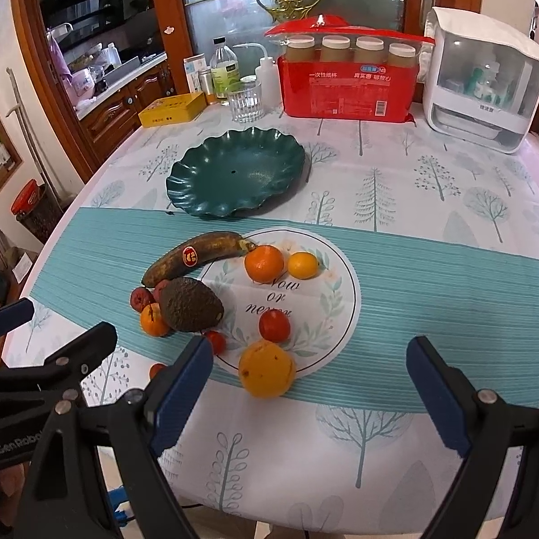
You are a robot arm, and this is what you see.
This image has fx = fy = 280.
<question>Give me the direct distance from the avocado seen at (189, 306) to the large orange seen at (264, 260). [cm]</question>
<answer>approximately 9.8 centimetres</answer>
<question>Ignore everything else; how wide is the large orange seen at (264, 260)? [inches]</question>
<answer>approximately 1.8 inches</answer>
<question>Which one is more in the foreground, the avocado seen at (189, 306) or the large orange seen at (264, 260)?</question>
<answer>the avocado</answer>
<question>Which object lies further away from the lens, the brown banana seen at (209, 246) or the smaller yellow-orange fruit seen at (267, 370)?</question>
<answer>the brown banana</answer>
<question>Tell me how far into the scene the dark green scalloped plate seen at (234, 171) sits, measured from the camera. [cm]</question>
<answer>approximately 45.2 centimetres</answer>
